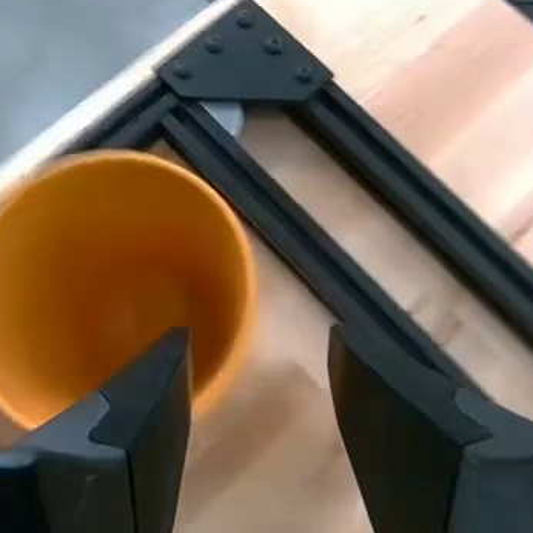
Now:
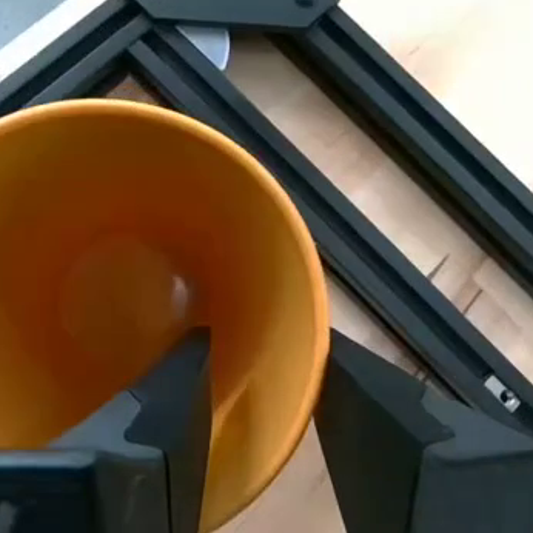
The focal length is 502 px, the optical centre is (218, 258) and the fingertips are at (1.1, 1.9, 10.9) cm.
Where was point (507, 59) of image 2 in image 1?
[487, 119]
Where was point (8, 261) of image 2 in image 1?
[61, 287]
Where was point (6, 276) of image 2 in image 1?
[59, 299]
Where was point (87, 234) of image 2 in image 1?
[119, 269]
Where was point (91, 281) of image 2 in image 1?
[123, 305]
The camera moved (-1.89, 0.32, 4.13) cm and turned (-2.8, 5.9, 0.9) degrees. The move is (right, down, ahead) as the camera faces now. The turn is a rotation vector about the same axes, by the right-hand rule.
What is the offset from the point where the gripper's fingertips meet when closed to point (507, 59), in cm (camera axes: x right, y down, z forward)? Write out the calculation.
In image 1: (487, 119)
Lens distortion: small
With the camera's turn undone = (487, 119) rotated by (2.8, -5.9, -0.9) degrees = (425, 96)
Shift in x = 425 - 507 = -82 px
Pixels from centre = 425 - 218 = 207 px
Depth = (focal length * move right - pixels from centre * move ahead) / shift = (502 * (-1.89) - 207 * 4.13) / (-82) = (-948.78 - 854.91) / (-82) = -1803.69 / (-82) = 22.0 cm
Right of the camera: about 12.8 cm
Down from the camera: about -8.9 cm
Offset = (right, down, depth) - fingertips = (12.8, -8.9, 22.0) - (1.1, 1.9, 10.9) = (11.7, -10.8, 11.1) cm
Between the fingers? no
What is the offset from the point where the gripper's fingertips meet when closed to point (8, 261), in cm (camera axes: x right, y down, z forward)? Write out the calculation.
In image 1: (61, 287)
Lens distortion: small
With the camera's turn undone = (61, 287) rotated by (2.8, -5.9, -0.9) degrees = (3, 266)
Shift in x = 3 - 8 = -5 px, too small to triangulate
Depth by eye: about 11.9 cm
Right of the camera = (x - centre x) * depth / focal length = (8 - 218) * 11.9 / 502 = -5.0 cm
Down from the camera = (y - centre y) * depth / focal length = (261 - 258) * 11.9 / 502 = 0.1 cm
Offset = (right, down, depth) - fingertips = (-5.0, 0.1, 11.9) - (1.1, 1.9, 10.9) = (-6.1, -1.8, 1.0) cm
Between the fingers? no
